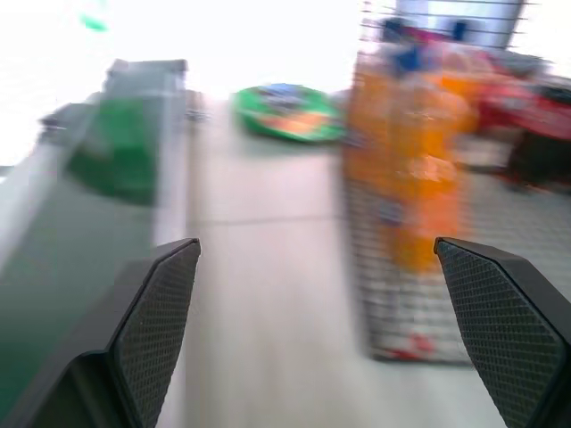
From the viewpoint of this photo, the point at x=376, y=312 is 24.3 centimeters away.
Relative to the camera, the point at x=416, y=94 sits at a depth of 22.8 centimeters.
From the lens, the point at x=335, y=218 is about 32.6 centimeters away.
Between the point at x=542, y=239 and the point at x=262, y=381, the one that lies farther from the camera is the point at x=542, y=239.
